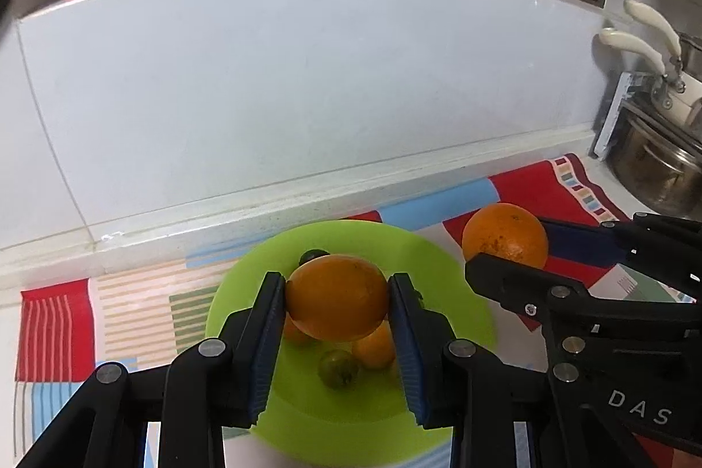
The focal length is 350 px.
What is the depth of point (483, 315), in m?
0.25
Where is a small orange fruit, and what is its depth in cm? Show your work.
Position in the image: (338, 294)
Endpoints: (336, 254), (336, 342)
Span in the image = 342 − 254 = 88 px
Physical span ≈ 2.8 cm
Depth = focal length × physical span ÷ span in the image = 350 × 2.8 ÷ 88 = 11.1 cm
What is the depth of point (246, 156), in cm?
28.5
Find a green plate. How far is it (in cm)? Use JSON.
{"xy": [364, 424], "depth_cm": 19.5}
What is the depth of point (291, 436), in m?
0.18
